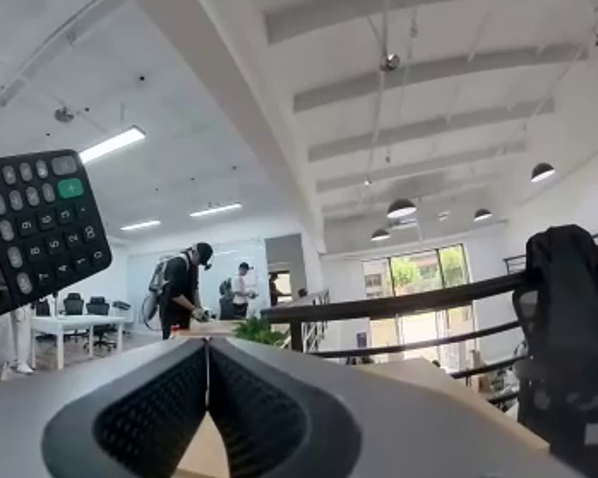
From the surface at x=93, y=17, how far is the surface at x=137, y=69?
Between the surface at x=93, y=17 and the surface at x=137, y=69, the distance is 0.96 m.
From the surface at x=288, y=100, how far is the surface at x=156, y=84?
Between the surface at x=288, y=100 and the surface at x=156, y=84, the distance is 1.96 m.
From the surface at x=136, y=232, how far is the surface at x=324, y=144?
Between the surface at x=136, y=232 and the surface at x=324, y=144, the distance is 5.89 m.
